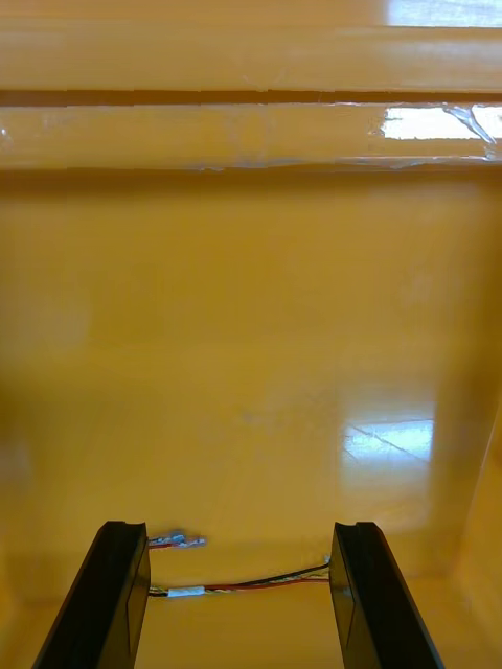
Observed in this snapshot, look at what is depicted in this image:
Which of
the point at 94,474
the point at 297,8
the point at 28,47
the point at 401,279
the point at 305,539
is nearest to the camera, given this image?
the point at 28,47

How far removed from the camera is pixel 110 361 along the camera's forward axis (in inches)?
8.14

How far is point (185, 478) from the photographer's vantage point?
9.43 inches

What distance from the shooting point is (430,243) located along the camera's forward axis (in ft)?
0.637

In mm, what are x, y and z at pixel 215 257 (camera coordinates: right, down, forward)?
(-12, -35, 190)

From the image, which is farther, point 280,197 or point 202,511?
point 202,511

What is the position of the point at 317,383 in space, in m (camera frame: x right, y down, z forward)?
(0.040, 0.026, 0.220)

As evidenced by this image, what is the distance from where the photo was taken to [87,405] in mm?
216

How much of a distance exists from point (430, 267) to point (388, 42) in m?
0.115

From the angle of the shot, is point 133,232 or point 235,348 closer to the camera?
point 133,232

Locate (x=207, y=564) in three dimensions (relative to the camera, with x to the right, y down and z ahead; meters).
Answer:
(-0.023, 0.152, 0.270)

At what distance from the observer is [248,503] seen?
0.251m

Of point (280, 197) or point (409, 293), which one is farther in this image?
point (409, 293)

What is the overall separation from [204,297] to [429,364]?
0.411ft

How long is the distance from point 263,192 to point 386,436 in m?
0.153

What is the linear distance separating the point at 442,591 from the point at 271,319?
23.8 centimetres

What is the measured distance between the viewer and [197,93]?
0.108 m

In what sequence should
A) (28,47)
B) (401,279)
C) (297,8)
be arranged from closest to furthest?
(28,47) < (297,8) < (401,279)

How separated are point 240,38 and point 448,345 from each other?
177 millimetres

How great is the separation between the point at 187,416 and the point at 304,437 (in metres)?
0.067

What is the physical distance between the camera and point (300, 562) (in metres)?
0.275

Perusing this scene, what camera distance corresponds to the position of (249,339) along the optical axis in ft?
0.680

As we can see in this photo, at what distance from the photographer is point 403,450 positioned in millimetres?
243
